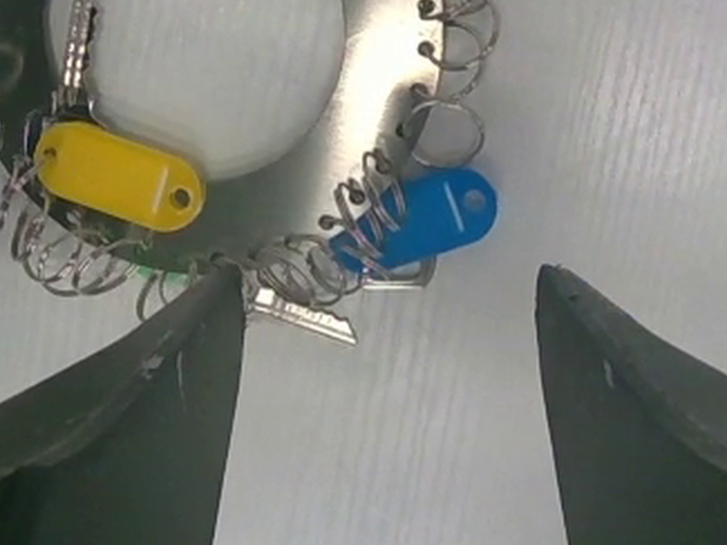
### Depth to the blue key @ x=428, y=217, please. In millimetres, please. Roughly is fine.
254 mm.

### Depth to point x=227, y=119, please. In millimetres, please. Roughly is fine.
261 mm.

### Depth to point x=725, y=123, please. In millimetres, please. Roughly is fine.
246 mm.

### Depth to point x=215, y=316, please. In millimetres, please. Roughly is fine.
126 mm.

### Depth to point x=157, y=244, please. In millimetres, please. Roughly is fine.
271 mm.

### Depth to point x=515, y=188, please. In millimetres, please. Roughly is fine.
258 mm.

